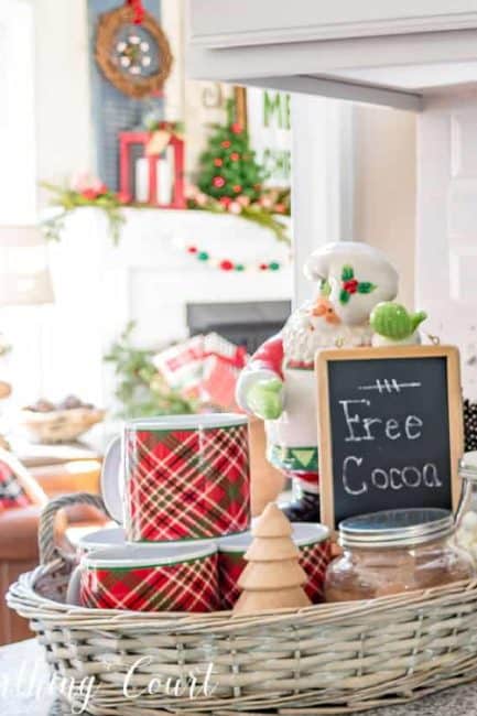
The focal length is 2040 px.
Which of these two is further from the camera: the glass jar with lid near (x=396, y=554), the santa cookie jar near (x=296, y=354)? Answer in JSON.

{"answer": "santa cookie jar"}

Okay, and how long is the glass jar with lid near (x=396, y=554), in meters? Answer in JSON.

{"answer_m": 0.100}

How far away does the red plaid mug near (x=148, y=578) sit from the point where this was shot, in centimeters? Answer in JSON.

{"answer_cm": 154.1}

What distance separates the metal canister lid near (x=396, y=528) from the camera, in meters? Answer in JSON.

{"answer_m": 1.567}

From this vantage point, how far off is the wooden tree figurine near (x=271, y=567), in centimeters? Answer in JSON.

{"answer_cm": 154.2}

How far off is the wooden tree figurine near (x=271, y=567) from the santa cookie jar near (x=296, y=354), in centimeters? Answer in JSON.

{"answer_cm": 32.5}

